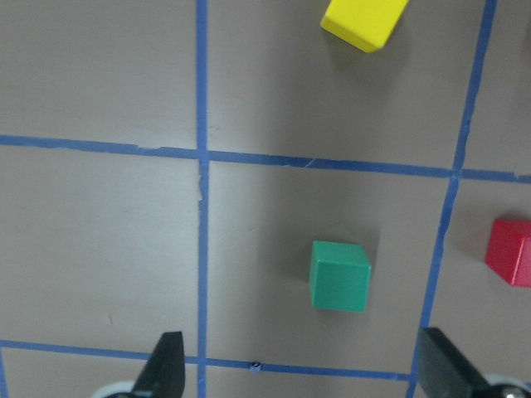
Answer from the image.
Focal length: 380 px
Should the end effector go left or right so it's aligned with the red block?
Right
what depth is the red block at
39 cm
